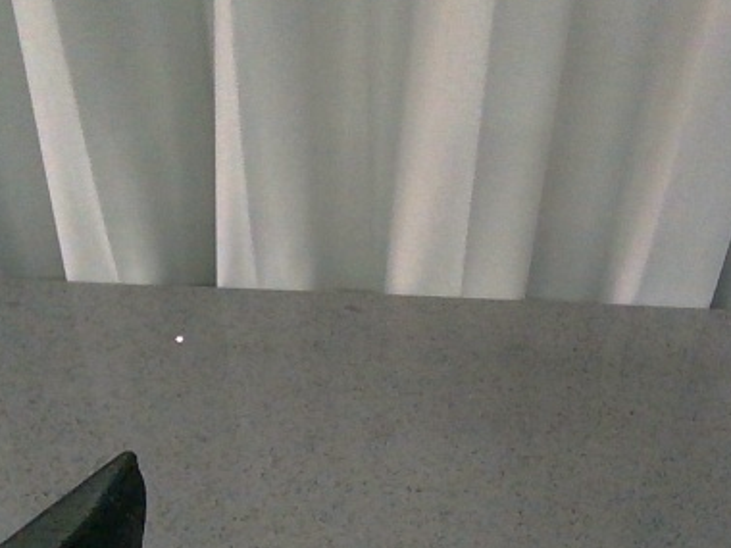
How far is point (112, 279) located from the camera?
2.242 ft

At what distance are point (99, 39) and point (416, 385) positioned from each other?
13.47 inches

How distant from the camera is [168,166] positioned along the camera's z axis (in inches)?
26.02

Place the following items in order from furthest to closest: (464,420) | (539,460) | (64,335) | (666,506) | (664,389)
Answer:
(64,335)
(664,389)
(464,420)
(539,460)
(666,506)

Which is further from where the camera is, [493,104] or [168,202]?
[168,202]

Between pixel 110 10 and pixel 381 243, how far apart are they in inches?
11.14

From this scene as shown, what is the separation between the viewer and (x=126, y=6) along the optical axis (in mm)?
578

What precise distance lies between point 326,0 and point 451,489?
357 millimetres

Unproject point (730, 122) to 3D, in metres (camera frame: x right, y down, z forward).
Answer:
(0.275, -0.114, 0.577)

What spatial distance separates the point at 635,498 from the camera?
460 millimetres

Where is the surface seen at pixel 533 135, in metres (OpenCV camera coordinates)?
(0.132, -0.107, 0.603)

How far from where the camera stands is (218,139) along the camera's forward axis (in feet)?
1.978

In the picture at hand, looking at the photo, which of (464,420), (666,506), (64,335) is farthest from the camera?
(64,335)

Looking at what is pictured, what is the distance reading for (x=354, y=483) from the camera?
468mm

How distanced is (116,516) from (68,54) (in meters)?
0.537

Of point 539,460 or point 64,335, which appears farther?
point 64,335

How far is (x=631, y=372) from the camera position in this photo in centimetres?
58.0

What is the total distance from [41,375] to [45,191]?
7.26 inches

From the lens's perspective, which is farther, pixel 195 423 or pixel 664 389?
pixel 664 389

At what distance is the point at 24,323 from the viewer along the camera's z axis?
0.625 metres

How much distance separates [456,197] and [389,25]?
0.142m

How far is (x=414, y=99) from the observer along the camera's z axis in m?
0.598

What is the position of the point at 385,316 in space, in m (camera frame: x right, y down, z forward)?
(0.017, 0.036, 0.649)
